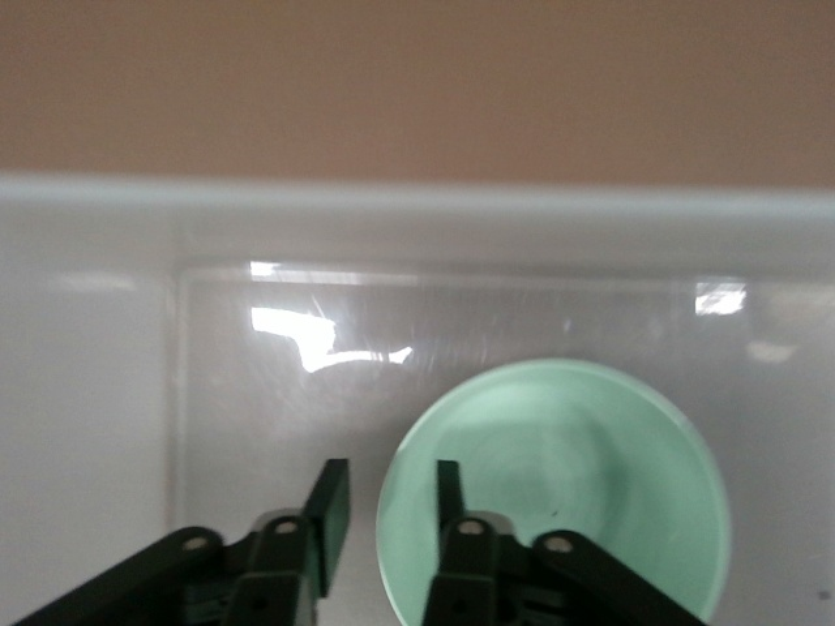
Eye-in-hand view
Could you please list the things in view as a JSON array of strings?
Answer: ["light green bowl", "whitish plastic bin", "black gripper jaws", "brown surface"]
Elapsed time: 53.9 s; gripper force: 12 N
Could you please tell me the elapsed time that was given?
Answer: The elapsed time given is 53.9 s.
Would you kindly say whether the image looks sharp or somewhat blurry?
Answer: The image looks somewhat soft and blurry.
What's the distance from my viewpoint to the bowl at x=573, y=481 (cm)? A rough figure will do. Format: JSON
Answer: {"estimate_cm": 22}
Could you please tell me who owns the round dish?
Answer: Can't tell from the photo.
